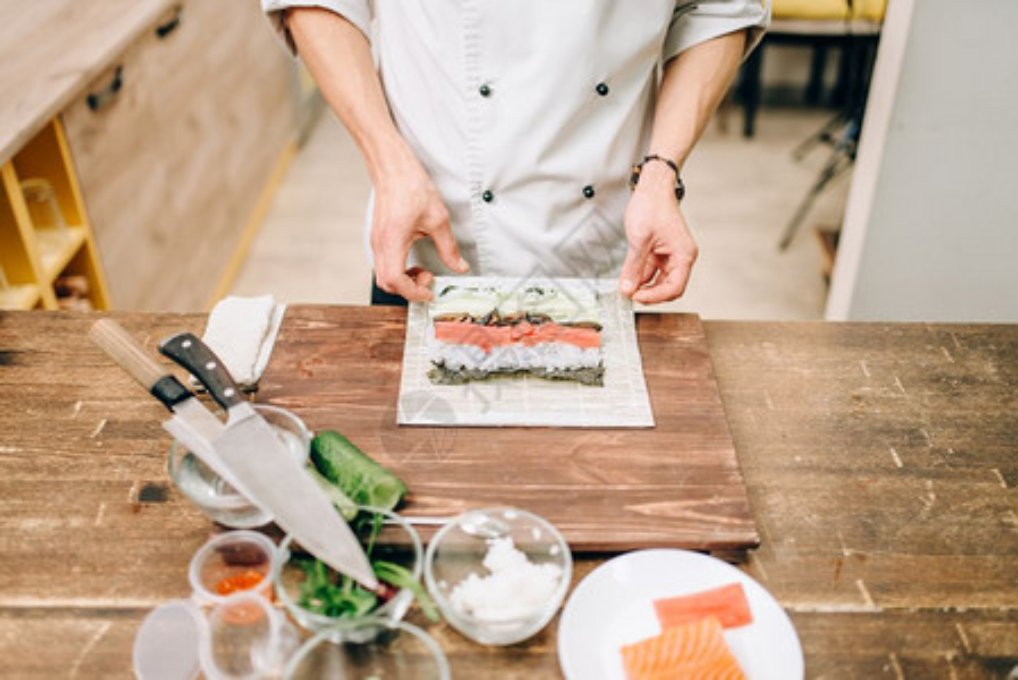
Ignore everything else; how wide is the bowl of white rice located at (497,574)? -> 0.13 meters.
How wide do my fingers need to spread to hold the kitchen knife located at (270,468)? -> 0.05 meters.
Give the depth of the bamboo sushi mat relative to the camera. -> 1.43 meters.
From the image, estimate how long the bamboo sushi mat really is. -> 0.25 meters.
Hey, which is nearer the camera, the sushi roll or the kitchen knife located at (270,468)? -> The kitchen knife.
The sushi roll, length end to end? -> 0.18 meters.
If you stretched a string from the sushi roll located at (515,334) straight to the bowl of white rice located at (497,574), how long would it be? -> 0.31 meters.
